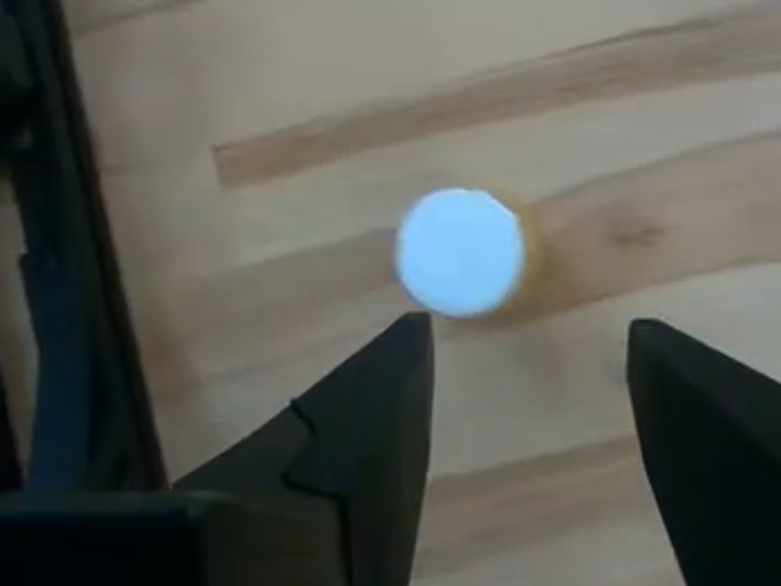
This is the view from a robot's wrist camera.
the white cap at (464, 251) L/R: left
